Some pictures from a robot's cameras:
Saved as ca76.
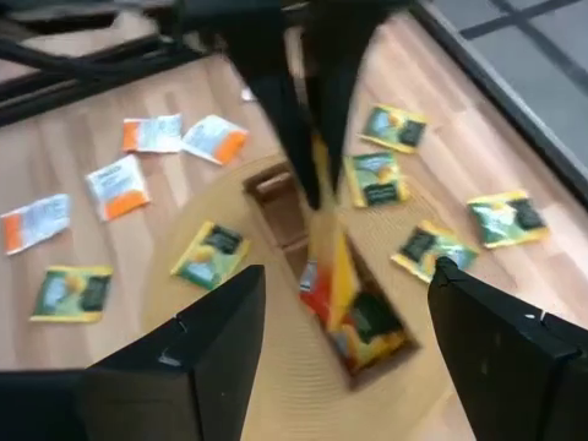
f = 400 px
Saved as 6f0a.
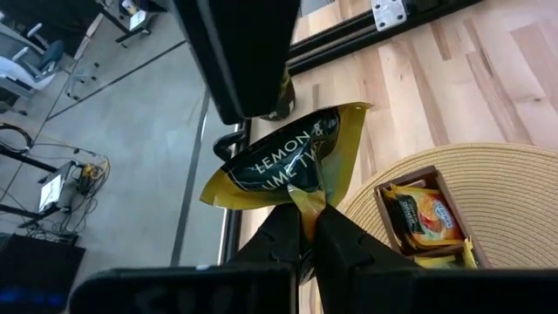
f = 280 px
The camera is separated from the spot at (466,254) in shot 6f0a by 26.0 cm.
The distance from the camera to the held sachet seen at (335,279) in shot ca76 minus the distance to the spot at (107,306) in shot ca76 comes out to -32.1 cm.
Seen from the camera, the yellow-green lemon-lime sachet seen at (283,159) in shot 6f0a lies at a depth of 9.1 cm.
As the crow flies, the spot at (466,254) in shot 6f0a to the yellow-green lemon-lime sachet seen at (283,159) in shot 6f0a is 25.6 cm.
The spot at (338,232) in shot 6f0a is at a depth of 7.5 cm.
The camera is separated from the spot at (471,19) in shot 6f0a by 43.7 cm.
